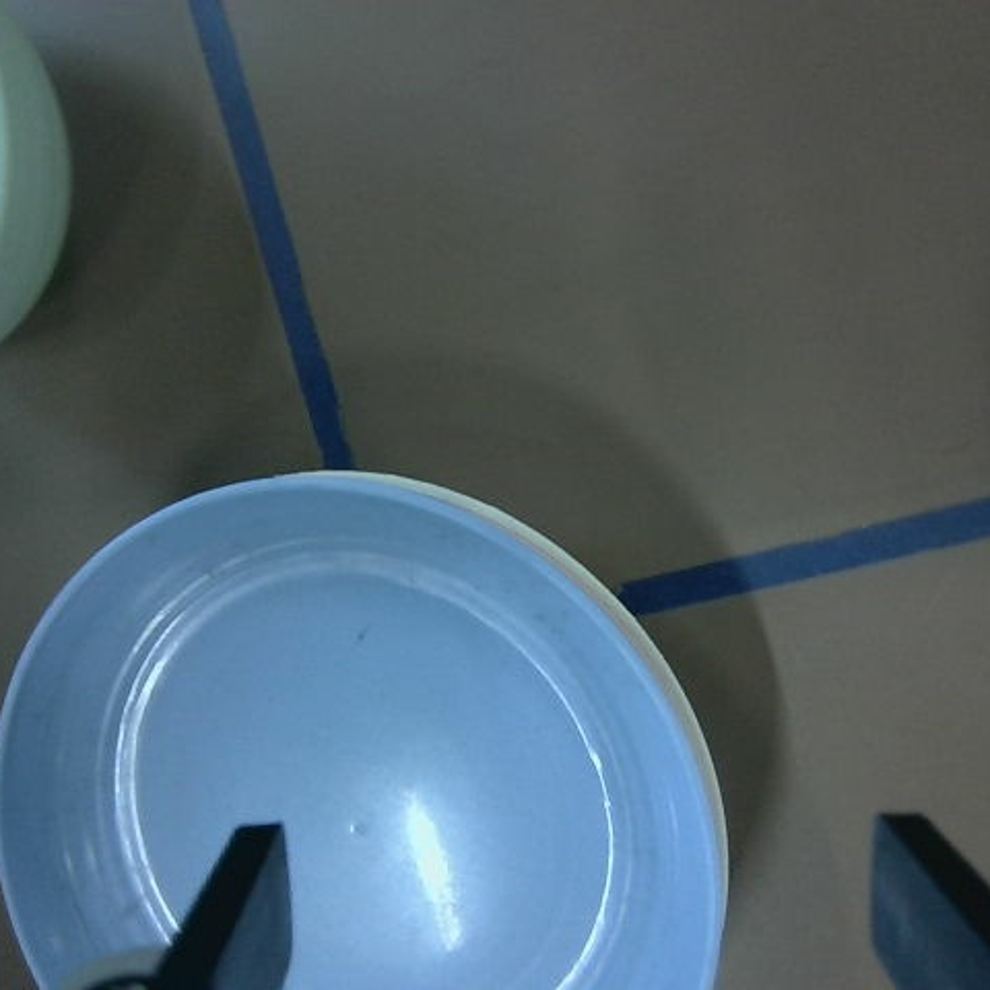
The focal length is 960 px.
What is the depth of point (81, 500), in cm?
30.4
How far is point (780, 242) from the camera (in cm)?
24.4
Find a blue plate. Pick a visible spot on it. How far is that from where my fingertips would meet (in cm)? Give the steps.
Where the fingertips would meet: pixel (573, 840), depth ≈ 16.0 cm
Blue plate: pixel (359, 661), depth ≈ 27.8 cm
Forward = object depth − fingertip depth = 27.8 − 16.0 = 11.8 cm
Right of the fingertips ≈ -5.3 cm
Down from the fingertips ≈ -1.0 cm
Straight-line distance = √(forward² + right² + down²) = √(11.8² + (-5.3)² + (-1.0)²) = 13.0 cm
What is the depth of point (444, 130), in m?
0.26
